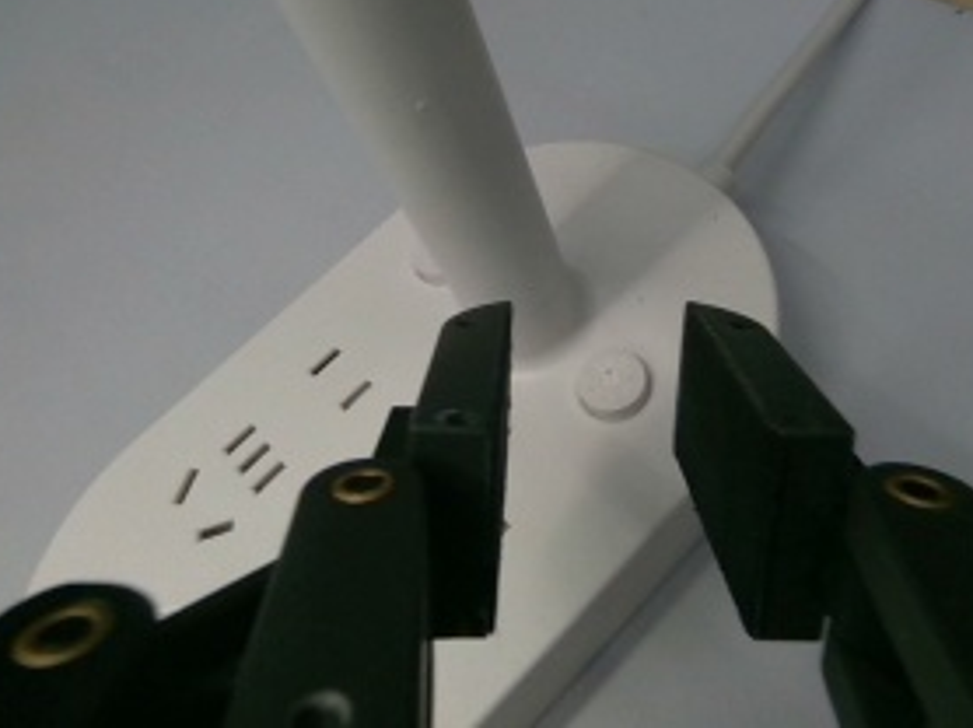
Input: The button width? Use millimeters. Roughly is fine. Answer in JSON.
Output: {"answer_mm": 13}
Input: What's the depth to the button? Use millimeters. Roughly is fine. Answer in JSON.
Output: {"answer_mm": 144}
